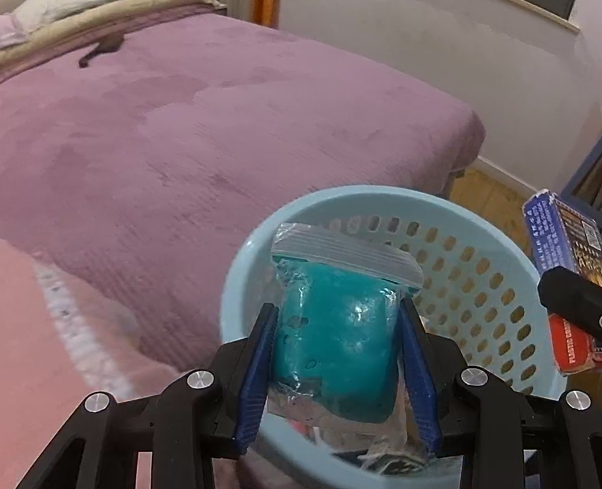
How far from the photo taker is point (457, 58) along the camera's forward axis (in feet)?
4.698

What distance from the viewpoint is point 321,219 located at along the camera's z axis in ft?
0.994

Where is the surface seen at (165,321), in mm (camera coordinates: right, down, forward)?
(-160, 91, 393)

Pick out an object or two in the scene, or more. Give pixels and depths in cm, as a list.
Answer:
- purple cover (155, 130): 65.7 cm
- light-blue perforated basket (490, 280): 31.1 cm

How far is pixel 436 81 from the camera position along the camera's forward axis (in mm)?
1574

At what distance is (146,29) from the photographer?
4.006ft

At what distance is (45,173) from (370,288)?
683 millimetres

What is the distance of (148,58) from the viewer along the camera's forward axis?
37.72 inches

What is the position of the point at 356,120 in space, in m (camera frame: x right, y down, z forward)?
(0.122, -0.281, 0.766)

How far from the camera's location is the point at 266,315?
10.8cm

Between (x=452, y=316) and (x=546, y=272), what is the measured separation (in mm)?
253

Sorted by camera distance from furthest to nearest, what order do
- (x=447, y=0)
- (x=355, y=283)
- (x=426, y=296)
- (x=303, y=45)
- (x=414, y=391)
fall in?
(x=447, y=0)
(x=303, y=45)
(x=426, y=296)
(x=355, y=283)
(x=414, y=391)

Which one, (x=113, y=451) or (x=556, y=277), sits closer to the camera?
(x=113, y=451)

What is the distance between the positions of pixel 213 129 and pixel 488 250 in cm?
56.6

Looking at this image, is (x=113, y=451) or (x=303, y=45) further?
(x=303, y=45)

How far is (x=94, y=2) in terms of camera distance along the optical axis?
107.2cm

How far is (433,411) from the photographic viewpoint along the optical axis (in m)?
0.069

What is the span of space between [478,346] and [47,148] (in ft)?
2.715
